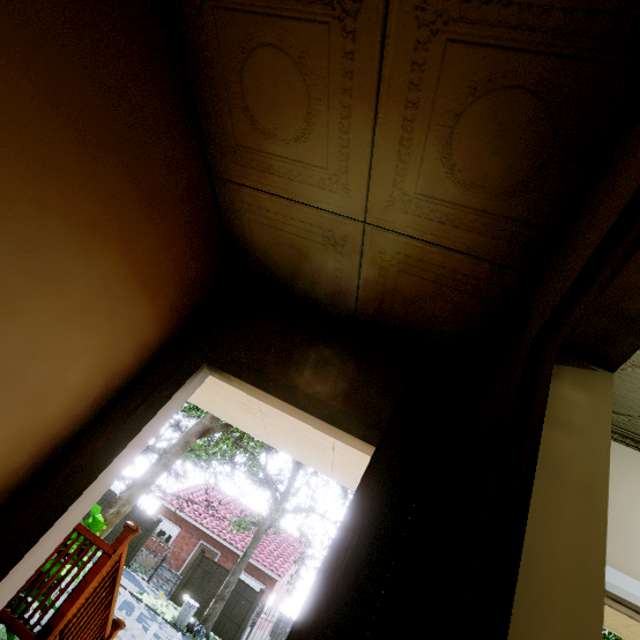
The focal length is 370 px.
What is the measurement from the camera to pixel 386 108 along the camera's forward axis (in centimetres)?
151

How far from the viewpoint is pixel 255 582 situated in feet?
76.1

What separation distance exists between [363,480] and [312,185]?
147 centimetres

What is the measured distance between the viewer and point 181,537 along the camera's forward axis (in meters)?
25.0

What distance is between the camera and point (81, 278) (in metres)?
1.75

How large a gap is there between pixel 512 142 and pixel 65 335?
209 centimetres

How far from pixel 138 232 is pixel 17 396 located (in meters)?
0.93

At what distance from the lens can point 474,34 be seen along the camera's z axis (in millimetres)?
1229

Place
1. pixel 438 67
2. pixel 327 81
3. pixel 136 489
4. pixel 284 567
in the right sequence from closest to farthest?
pixel 438 67
pixel 327 81
pixel 136 489
pixel 284 567

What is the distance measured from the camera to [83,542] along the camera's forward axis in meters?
3.47

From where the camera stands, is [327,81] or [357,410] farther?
[357,410]

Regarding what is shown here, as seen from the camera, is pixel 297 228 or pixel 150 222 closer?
pixel 150 222

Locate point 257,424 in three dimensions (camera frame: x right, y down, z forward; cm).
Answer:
(-83, 140, 489)

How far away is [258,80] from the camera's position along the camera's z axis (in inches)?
67.4

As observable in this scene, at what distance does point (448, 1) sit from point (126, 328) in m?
2.03

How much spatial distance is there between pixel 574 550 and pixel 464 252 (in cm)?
131

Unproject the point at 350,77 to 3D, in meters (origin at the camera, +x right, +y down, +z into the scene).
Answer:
(0.12, -0.96, 1.51)

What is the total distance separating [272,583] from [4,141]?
28.1 m

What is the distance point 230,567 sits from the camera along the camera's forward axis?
77.9 feet

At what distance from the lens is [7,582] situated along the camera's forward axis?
166 cm

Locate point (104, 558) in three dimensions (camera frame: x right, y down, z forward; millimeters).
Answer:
(-1976, 2199, 3368)

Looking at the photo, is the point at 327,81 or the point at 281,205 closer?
the point at 327,81

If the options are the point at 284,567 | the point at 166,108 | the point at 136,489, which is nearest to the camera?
the point at 166,108
